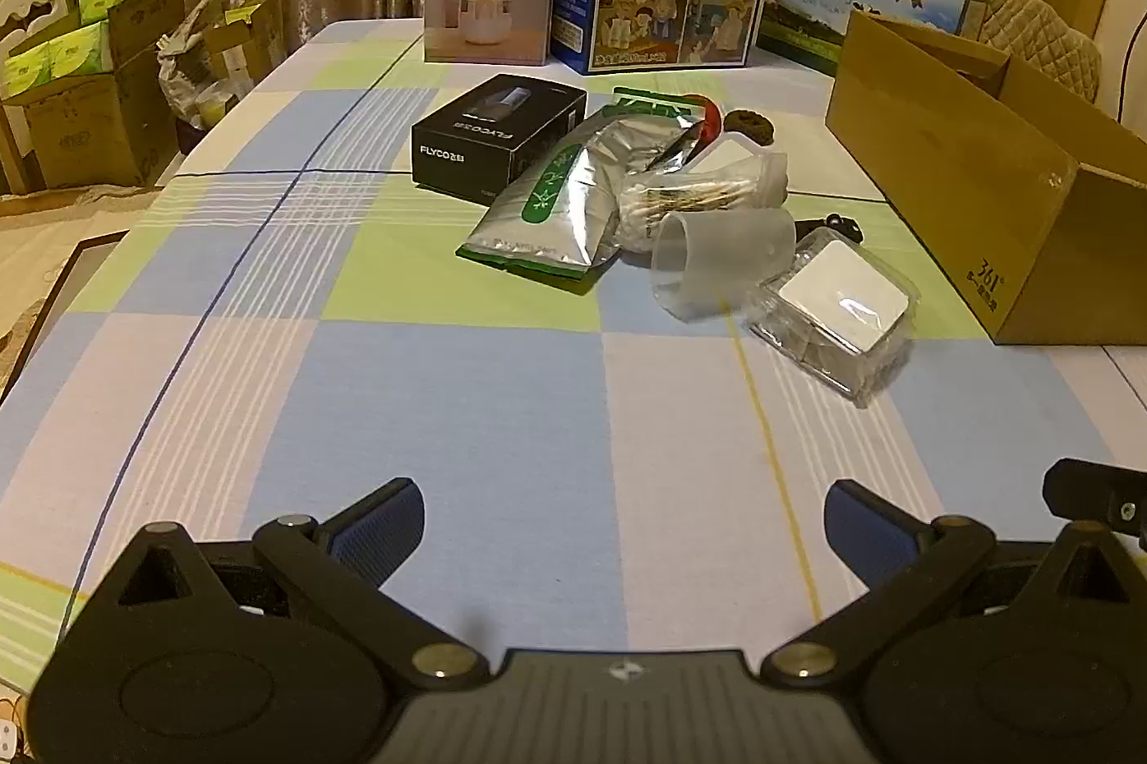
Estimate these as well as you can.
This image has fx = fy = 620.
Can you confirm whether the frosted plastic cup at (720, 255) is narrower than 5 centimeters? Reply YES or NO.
NO
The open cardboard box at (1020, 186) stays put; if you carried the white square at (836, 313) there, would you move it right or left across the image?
right
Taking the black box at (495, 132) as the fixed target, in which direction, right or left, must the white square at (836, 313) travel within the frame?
left
